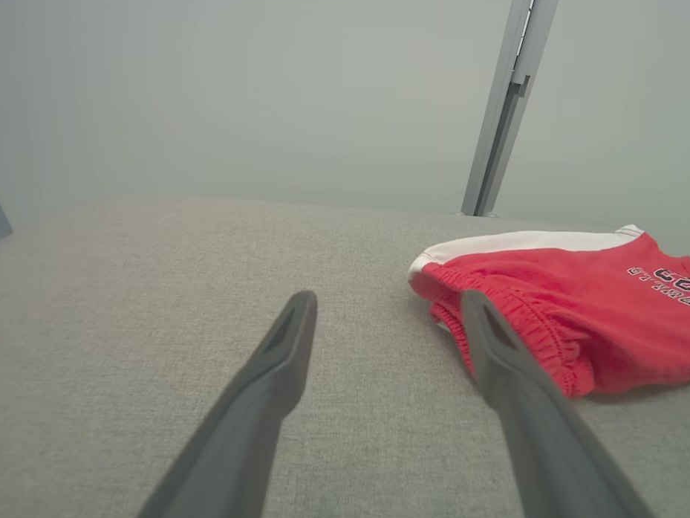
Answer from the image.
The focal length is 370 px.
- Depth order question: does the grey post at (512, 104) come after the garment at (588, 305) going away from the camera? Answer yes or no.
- Yes
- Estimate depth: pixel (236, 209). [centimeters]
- Approximately 39.5 centimeters.
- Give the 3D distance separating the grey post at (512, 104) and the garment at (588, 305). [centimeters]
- Estimated: 55.8 centimeters.
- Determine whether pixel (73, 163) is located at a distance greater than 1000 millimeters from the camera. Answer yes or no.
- No
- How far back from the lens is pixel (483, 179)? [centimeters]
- It's 70.8 centimeters away.
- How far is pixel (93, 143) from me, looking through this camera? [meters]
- Maybe 0.678 meters.
